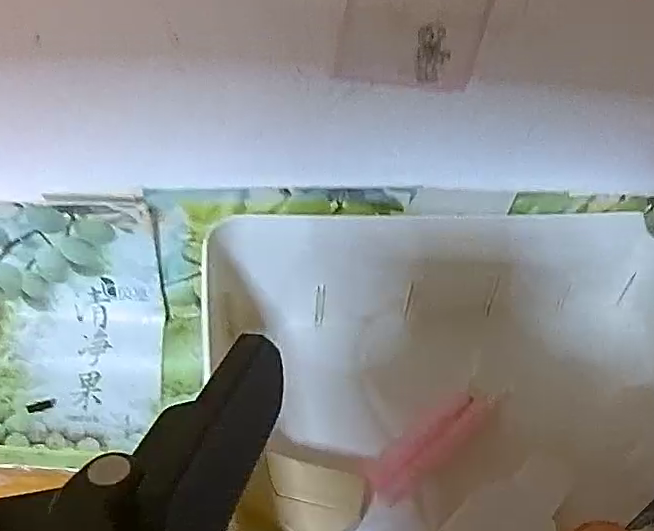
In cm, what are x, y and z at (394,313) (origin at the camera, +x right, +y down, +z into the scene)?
(4.3, 3.1, 39.8)

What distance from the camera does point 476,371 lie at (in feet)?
1.240

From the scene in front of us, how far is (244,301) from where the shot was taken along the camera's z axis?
36.9cm

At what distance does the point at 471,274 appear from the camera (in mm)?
383

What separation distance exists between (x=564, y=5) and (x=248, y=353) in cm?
24.9

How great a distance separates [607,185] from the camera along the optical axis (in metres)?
0.357

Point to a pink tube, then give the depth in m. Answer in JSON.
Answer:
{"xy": [434, 438], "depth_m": 0.327}

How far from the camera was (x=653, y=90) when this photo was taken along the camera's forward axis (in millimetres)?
308

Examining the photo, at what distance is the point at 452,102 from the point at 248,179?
11.4cm

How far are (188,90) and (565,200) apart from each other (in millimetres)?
233

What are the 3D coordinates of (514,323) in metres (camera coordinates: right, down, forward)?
(0.127, 0.042, 0.408)

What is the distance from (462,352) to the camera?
0.388 metres

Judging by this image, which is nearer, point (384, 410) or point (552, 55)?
point (552, 55)

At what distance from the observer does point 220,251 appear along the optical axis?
1.093 ft

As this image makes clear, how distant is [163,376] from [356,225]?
0.480 feet

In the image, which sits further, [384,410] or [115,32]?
[384,410]

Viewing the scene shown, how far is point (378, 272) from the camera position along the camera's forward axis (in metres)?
0.372

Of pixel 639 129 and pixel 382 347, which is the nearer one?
pixel 639 129
